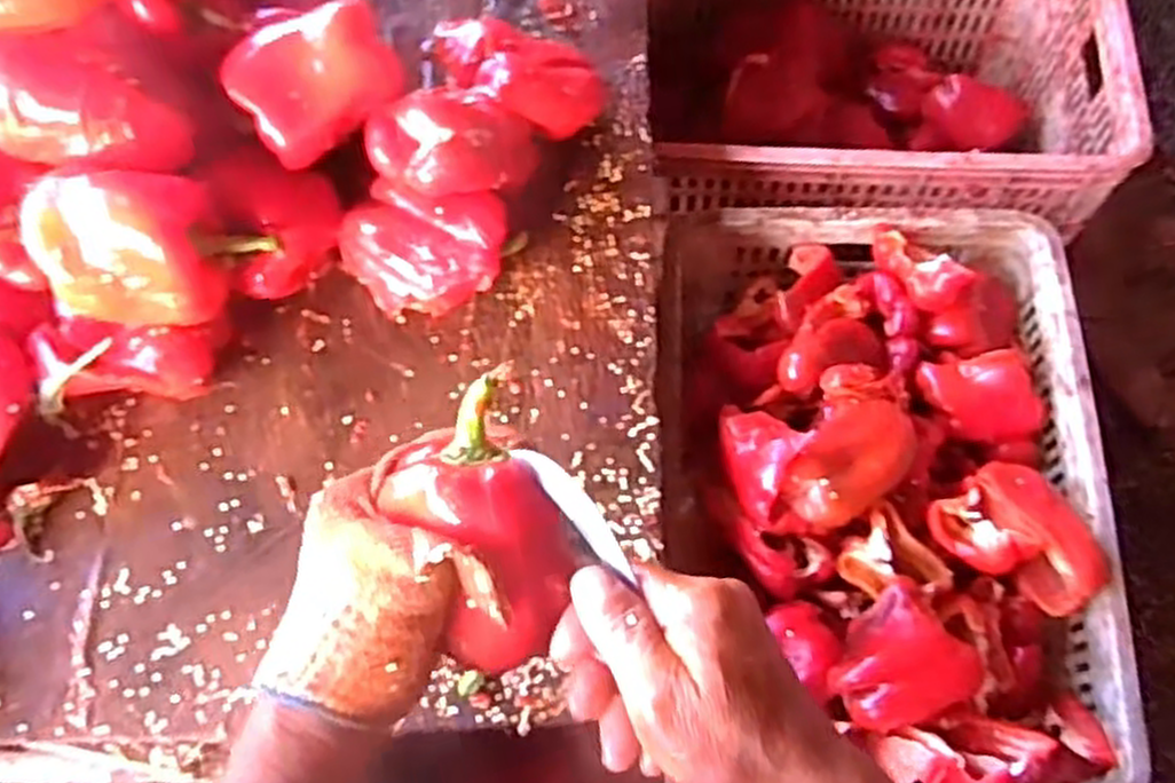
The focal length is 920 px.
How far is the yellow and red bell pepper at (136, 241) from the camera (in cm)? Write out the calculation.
Endpoints: (23, 245), (212, 246)
Real size ≈ 11.4 cm
Size in pixels = √((212 − 23)² + (246 − 245)²) = 189 px
Depth = focal length × real size / size in pixels = 920 × 11.4 / 189 = 55.5 cm
